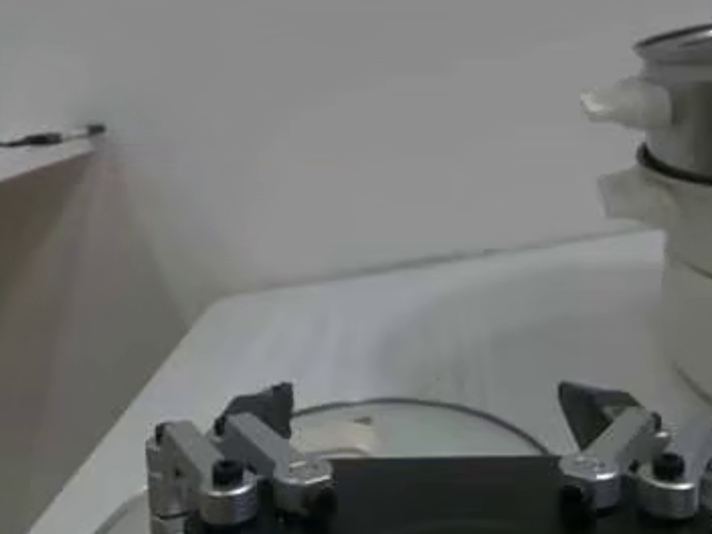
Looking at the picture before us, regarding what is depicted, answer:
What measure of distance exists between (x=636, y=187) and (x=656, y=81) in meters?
0.065

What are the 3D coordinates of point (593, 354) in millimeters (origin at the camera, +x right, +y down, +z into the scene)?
(180, 66, 495)

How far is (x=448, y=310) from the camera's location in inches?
24.64

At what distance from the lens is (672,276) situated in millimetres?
407

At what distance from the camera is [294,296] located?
0.743 m

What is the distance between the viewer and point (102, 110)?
0.770 metres

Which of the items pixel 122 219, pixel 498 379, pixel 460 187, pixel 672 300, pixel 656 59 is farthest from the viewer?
pixel 122 219

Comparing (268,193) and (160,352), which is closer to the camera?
(268,193)

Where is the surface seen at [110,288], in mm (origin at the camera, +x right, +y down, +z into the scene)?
(-302, 25, 839)

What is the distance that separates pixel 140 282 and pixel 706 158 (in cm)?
67.0

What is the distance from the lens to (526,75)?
0.692m

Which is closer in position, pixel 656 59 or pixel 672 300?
pixel 656 59

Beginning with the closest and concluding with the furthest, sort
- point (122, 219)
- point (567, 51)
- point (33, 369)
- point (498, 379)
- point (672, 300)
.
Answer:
point (672, 300), point (498, 379), point (567, 51), point (122, 219), point (33, 369)

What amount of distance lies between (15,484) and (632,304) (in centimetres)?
85.5

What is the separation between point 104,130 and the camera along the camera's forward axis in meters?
0.774

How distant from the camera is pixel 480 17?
680 millimetres

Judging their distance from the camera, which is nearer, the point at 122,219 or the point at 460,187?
the point at 460,187

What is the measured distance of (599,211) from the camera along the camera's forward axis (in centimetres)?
72.5

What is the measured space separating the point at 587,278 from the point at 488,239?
147 mm

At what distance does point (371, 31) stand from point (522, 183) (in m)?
0.234

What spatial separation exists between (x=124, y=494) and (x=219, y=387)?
13.4 cm

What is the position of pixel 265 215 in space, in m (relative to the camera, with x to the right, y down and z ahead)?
(-0.104, -0.061, 0.782)

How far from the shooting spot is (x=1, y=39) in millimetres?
761
